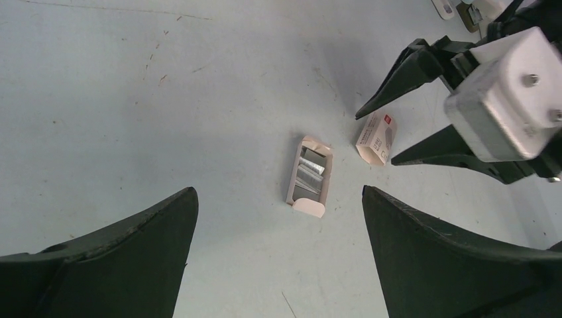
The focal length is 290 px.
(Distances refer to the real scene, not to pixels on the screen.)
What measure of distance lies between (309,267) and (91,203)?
0.539ft

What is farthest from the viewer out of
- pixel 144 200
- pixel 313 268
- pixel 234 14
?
pixel 234 14

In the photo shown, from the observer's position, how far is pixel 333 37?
0.318 meters

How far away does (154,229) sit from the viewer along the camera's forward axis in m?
0.099

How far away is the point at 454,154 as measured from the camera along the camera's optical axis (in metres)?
0.226

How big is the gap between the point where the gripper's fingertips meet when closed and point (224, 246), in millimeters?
82

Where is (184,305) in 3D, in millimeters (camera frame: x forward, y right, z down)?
(184, -64, 95)

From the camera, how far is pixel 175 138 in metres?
0.209

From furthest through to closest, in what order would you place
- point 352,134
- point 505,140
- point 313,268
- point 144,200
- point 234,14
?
point 352,134, point 234,14, point 313,268, point 144,200, point 505,140

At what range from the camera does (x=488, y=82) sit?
12.9 cm

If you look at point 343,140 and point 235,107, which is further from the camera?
point 343,140

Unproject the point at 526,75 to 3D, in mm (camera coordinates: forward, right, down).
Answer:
(123, 107, -37)

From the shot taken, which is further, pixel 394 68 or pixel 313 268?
pixel 394 68

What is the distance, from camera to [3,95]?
0.168m

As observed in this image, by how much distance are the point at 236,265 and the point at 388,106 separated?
0.802 feet

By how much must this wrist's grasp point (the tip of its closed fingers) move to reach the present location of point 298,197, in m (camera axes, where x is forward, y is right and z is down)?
(0.084, 0.015, 0.013)

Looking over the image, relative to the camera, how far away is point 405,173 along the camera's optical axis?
31.7 centimetres

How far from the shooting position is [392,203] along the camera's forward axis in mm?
114

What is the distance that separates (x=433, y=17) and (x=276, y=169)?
38.7 cm

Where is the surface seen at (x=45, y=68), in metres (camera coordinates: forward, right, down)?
(0.182, -0.153, -0.059)

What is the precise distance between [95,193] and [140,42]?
0.386 ft

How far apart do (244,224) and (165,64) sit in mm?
138

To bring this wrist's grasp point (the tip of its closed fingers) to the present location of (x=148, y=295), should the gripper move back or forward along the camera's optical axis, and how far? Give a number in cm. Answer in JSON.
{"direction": "back", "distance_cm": 5.5}

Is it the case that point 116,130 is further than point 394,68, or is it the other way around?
point 394,68

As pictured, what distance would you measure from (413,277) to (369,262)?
0.183m

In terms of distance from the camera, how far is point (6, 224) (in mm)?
155

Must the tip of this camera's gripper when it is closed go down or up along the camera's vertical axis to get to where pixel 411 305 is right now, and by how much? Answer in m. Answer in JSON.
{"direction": "down", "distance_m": 0.031}
